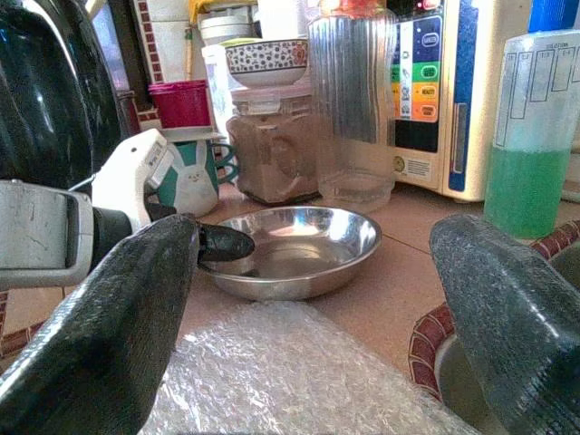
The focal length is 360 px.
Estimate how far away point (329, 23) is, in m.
0.36
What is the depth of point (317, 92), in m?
0.41
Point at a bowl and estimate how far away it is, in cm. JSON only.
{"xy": [260, 63], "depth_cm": 40.4}
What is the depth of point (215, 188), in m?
0.45
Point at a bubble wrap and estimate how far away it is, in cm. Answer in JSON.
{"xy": [275, 369], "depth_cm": 19.7}
